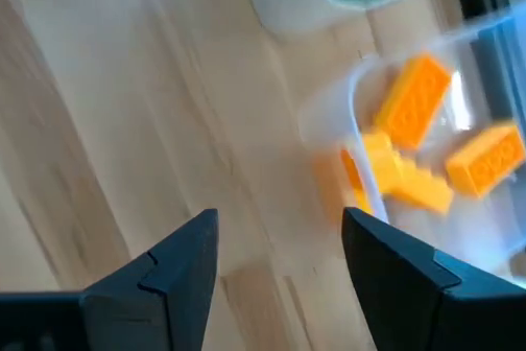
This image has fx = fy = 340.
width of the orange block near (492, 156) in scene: 0.04m
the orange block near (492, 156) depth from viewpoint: 0.28m
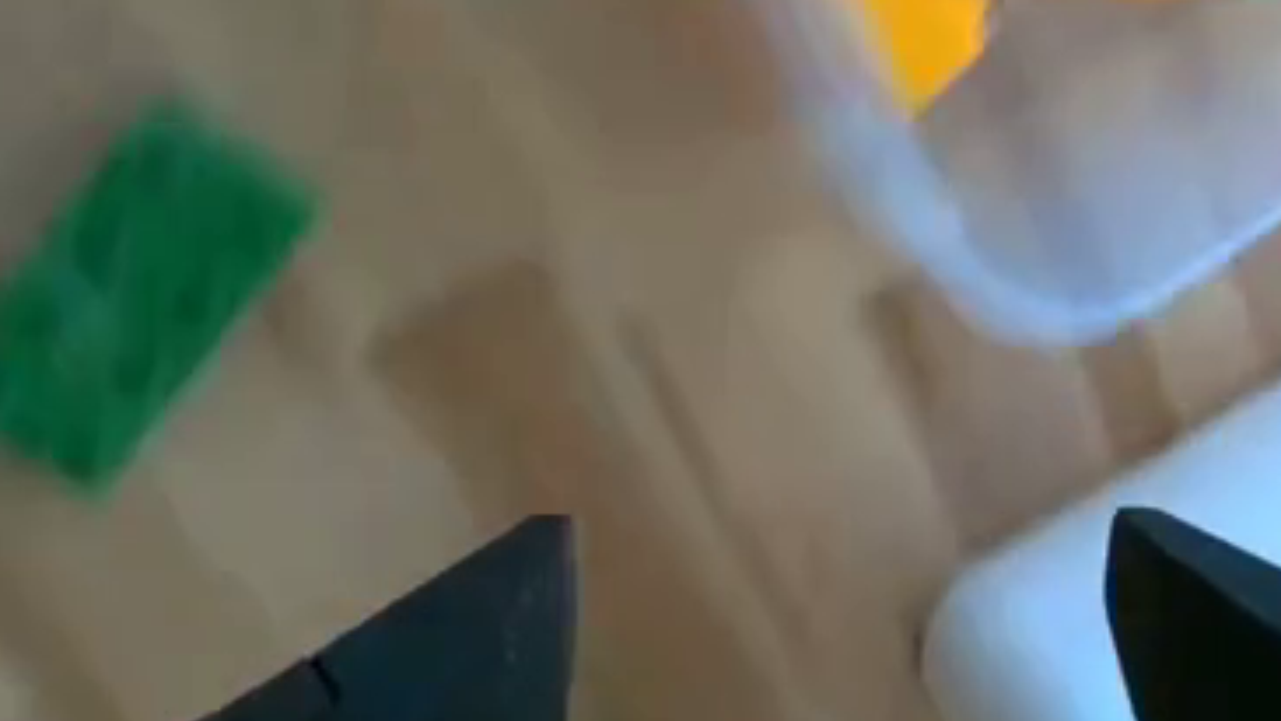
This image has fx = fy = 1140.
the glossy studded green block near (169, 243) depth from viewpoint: 0.19m
